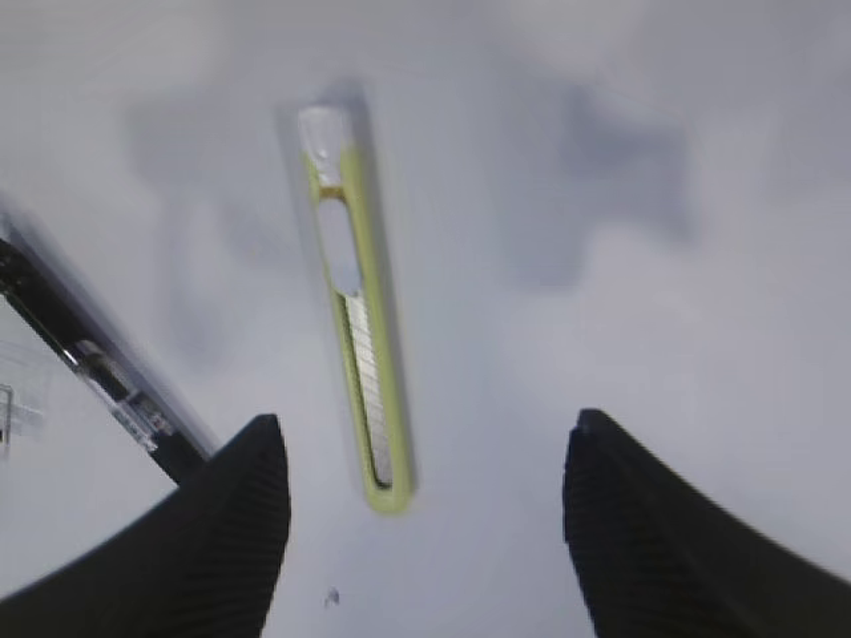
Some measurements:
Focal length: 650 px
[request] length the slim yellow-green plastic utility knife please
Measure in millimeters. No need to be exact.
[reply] 129
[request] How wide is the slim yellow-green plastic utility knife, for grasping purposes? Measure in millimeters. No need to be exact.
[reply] 15
